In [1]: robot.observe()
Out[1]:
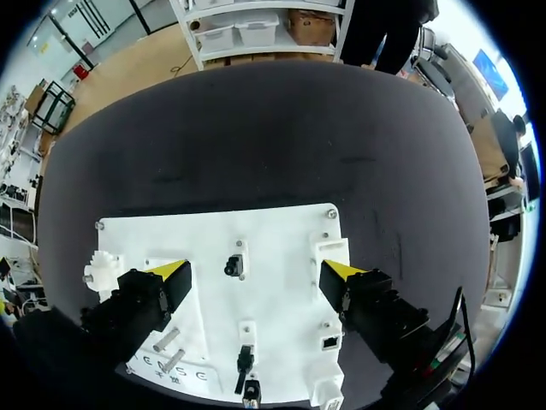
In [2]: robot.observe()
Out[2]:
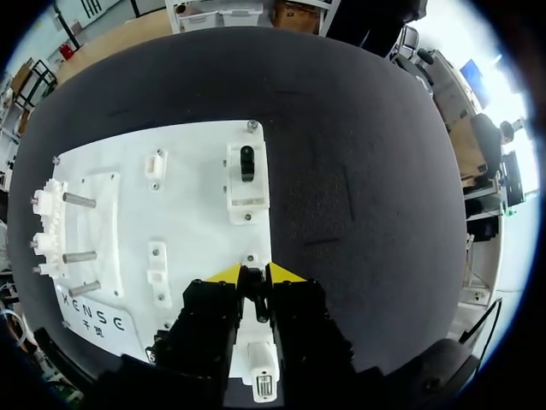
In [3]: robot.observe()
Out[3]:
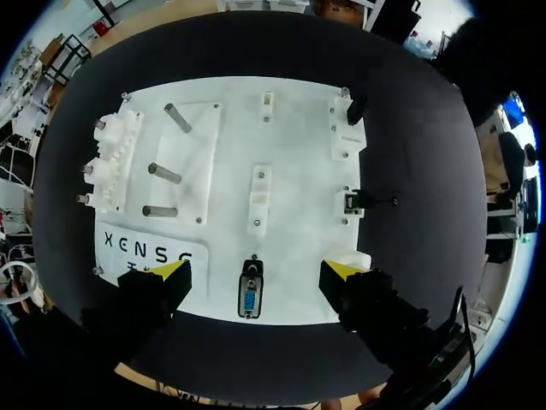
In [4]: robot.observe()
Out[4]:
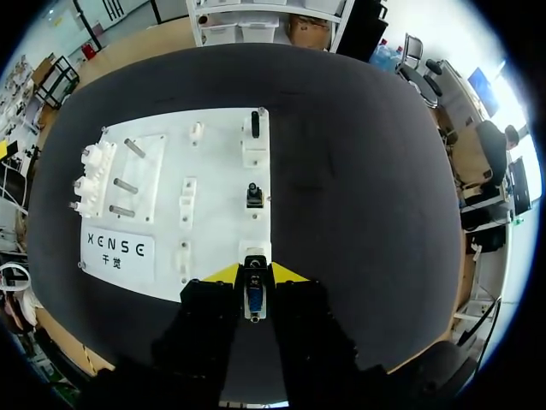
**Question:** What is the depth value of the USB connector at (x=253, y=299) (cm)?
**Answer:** 9.9 cm

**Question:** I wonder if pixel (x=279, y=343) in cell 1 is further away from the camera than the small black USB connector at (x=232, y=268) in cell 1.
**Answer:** yes

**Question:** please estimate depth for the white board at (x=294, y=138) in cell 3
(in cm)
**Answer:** 15.9 cm

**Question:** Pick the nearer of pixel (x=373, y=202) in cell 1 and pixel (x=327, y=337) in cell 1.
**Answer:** pixel (x=327, y=337) in cell 1

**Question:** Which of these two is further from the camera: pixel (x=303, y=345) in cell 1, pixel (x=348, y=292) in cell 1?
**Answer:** pixel (x=303, y=345) in cell 1

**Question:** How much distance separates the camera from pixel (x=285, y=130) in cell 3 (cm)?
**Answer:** 16.0 cm

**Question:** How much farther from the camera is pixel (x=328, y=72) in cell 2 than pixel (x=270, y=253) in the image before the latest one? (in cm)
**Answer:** 4.0 cm

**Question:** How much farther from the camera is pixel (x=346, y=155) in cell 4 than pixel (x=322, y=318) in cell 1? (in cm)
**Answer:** 8.8 cm

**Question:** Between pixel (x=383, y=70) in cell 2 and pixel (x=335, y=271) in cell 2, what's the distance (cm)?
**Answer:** 36.9 cm

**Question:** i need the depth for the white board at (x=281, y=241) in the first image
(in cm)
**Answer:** 16.0 cm

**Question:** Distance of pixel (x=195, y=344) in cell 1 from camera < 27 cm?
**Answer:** yes

